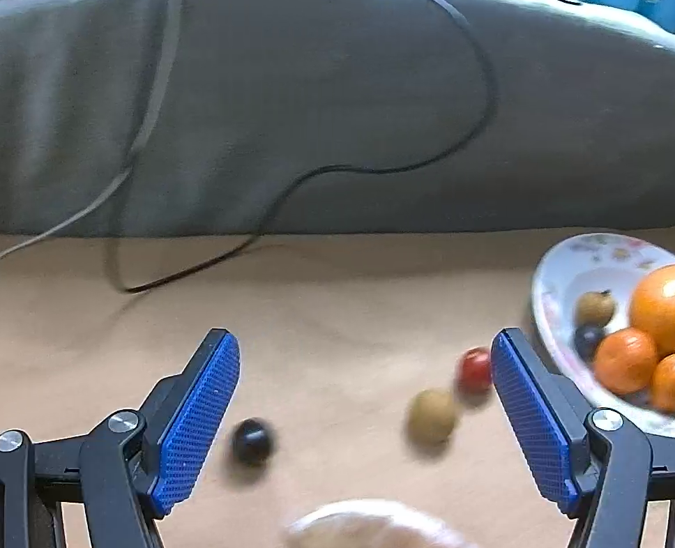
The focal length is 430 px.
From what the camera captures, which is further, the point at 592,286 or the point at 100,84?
the point at 592,286

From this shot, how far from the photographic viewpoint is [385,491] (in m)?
0.189

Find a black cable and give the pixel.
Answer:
[491,96]

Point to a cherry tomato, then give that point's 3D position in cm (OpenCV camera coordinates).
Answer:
(475,369), at (7.4, 5.4, 22.2)

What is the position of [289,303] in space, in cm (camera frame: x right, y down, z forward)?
(-3.0, 1.9, 27.1)

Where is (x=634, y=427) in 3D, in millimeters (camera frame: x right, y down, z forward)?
(57, 33, 66)

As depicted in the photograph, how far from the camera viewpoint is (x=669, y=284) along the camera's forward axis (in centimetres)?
21.1

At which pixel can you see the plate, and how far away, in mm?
(575, 250), 282 mm

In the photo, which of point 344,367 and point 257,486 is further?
point 344,367

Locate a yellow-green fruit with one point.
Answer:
(434, 416)

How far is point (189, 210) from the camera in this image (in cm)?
29.5

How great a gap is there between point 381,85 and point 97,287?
23.2 centimetres

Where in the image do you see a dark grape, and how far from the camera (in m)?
[252,443], 0.187 m

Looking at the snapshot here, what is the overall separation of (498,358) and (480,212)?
0.233 meters

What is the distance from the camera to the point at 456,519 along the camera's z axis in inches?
7.01

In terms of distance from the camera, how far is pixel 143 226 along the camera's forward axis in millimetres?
300

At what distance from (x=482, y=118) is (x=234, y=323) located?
208 millimetres

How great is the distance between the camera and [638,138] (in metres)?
0.276

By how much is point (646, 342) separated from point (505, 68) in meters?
0.193

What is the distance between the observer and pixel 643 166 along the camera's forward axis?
0.296 meters

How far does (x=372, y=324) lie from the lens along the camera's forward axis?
263 mm

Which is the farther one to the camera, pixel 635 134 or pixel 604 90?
pixel 635 134
